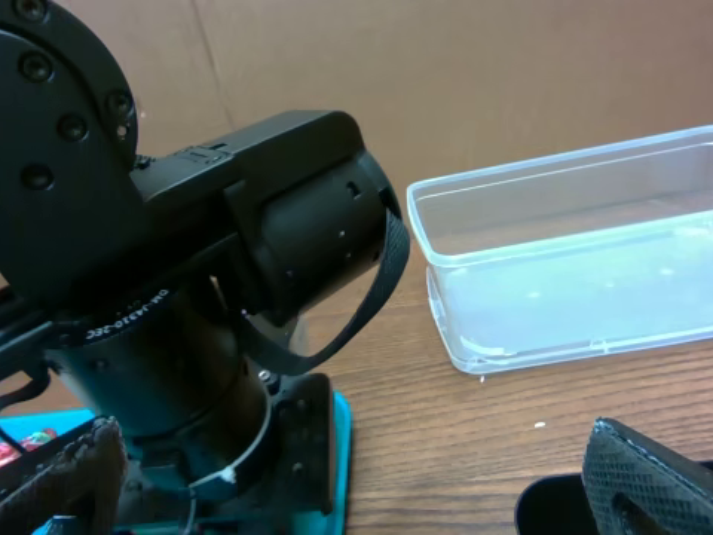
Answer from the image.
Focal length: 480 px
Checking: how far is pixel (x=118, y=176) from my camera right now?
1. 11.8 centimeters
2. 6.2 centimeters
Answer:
1. 11.8 centimeters
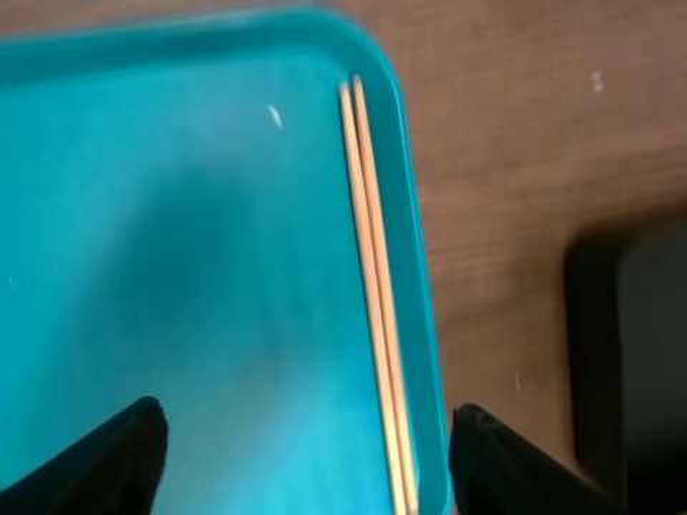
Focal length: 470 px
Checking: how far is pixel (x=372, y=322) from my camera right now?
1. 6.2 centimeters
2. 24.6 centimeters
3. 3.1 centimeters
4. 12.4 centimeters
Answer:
2. 24.6 centimeters
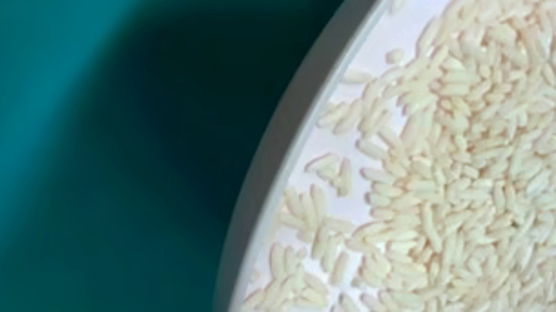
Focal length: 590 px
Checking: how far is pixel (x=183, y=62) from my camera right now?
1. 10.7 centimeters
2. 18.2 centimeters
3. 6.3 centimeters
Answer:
2. 18.2 centimeters
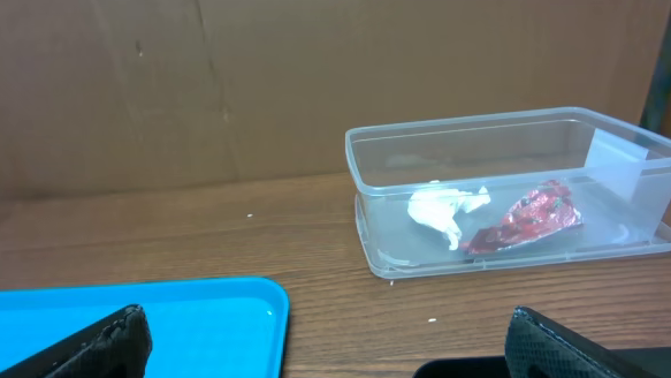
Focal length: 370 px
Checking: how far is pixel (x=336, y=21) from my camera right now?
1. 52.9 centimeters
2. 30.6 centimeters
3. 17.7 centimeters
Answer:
1. 52.9 centimeters
